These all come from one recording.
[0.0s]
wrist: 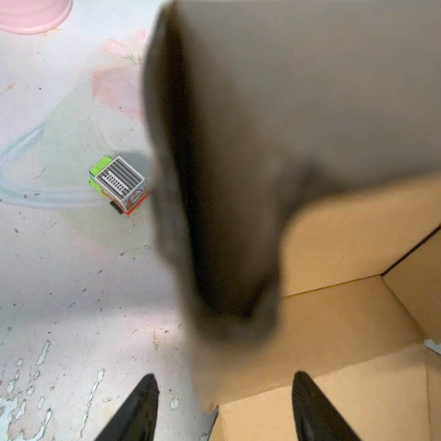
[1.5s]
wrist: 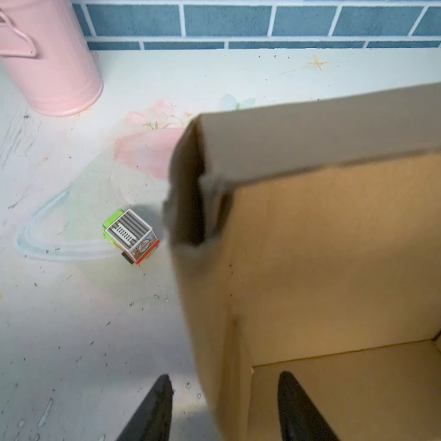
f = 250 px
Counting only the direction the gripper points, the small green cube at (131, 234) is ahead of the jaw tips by 119 millimeters.
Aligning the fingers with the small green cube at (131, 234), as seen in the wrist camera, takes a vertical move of 3 millimeters up.
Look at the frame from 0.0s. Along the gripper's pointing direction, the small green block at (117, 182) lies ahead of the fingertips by 132 millimeters.
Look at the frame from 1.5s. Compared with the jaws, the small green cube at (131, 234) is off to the left.
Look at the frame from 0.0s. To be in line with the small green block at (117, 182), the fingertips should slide 81 millimeters to the left.
